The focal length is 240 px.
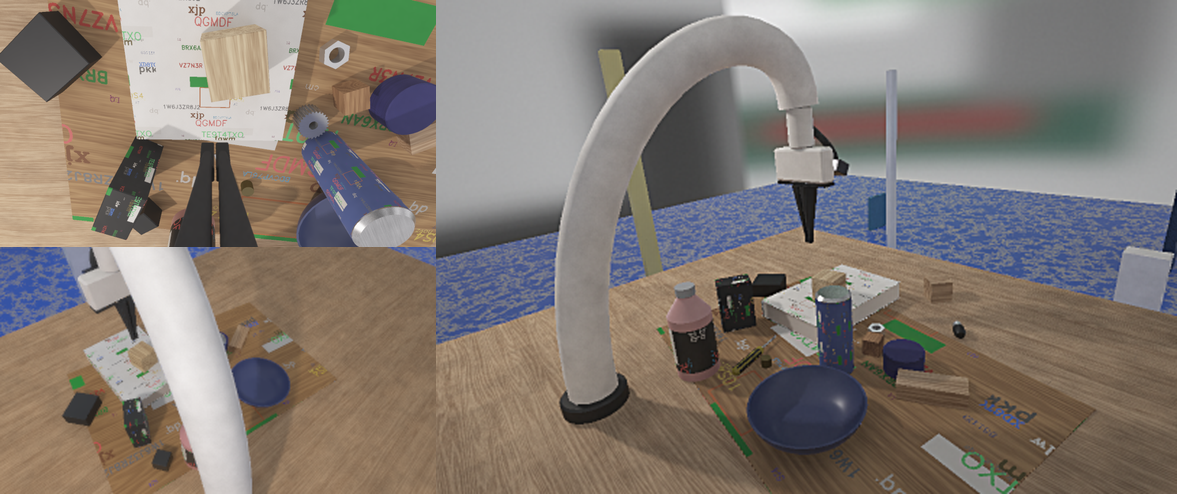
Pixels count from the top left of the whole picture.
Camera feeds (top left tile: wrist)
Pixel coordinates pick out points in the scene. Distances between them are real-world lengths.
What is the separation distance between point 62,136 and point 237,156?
223mm

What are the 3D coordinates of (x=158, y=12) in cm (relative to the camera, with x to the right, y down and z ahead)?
(-5.2, -9.6, 20.7)

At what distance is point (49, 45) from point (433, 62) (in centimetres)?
40.3

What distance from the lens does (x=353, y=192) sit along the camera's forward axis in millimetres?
216

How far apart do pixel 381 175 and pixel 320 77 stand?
7.42 inches

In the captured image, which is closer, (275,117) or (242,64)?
(242,64)

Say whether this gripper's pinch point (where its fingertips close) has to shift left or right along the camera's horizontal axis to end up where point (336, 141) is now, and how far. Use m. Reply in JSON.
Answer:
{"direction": "right", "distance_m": 0.141}

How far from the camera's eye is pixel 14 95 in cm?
27.5

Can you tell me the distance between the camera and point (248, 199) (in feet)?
1.18

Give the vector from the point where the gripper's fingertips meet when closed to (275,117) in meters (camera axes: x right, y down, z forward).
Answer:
(0.063, -0.021, 0.125)

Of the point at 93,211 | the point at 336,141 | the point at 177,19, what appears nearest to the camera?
the point at 177,19

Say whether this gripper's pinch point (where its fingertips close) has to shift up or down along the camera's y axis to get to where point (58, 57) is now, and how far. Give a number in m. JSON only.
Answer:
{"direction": "up", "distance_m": 0.076}

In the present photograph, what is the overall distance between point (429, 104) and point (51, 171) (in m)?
0.47

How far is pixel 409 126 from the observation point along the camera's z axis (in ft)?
0.88

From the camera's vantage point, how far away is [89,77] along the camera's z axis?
266 millimetres

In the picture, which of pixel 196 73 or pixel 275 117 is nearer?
pixel 196 73

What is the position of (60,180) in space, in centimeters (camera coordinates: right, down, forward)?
(-21.9, 8.0, 33.4)

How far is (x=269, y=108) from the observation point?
252mm

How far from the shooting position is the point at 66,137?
0.985ft

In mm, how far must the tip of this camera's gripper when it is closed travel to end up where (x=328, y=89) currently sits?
208

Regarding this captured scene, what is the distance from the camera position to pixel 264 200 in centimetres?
36.1

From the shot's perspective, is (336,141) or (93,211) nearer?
(336,141)

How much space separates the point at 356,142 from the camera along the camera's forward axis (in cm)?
31.9

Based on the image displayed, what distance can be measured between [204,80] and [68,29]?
139 mm

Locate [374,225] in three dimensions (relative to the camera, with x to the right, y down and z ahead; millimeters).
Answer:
(128, 83, 195)

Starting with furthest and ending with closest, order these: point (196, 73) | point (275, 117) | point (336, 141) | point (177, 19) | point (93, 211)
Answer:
point (93, 211), point (336, 141), point (275, 117), point (196, 73), point (177, 19)

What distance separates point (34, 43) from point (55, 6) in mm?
44
